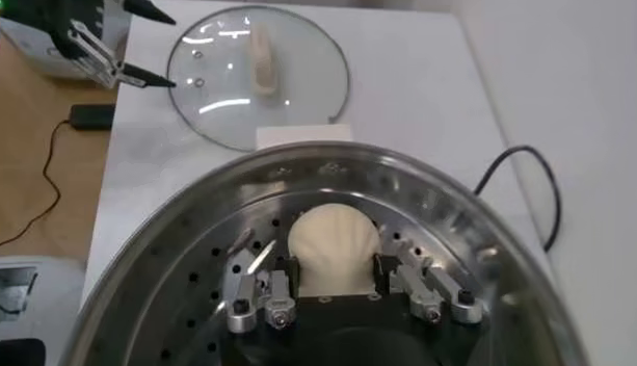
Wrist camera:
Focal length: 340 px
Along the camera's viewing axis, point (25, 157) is 119.5 cm out.
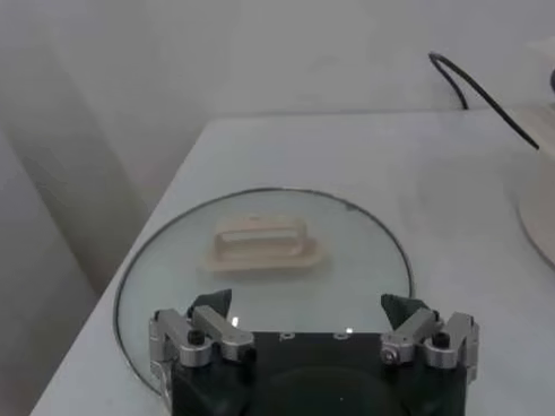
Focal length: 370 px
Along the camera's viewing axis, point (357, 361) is 14.7 cm out.
